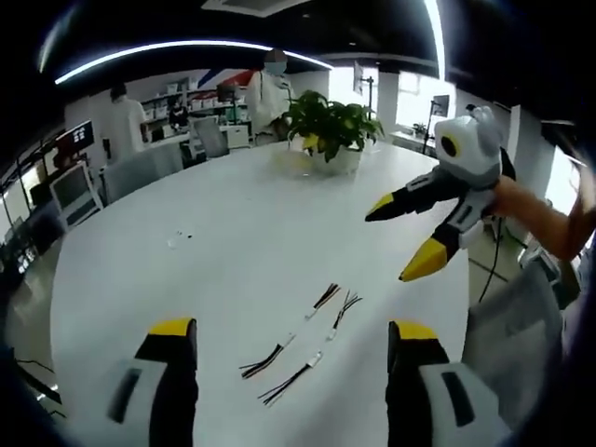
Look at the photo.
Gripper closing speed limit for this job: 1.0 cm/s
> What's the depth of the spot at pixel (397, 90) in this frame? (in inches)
About 149.2 inches.
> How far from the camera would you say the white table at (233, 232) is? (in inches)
About 17.1 inches.
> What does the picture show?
A wide-angle view of a white table with two small bundles of wires and a potted plant on it, gripper fingers with yellow tips at the bottom, another gripper at the right, and people in the background.
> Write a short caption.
Yellow-tipped grippers around a white table with small wire bundles.
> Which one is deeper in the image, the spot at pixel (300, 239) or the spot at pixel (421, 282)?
The spot at pixel (300, 239).
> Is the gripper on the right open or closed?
Open
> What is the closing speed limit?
1.0 cm/s
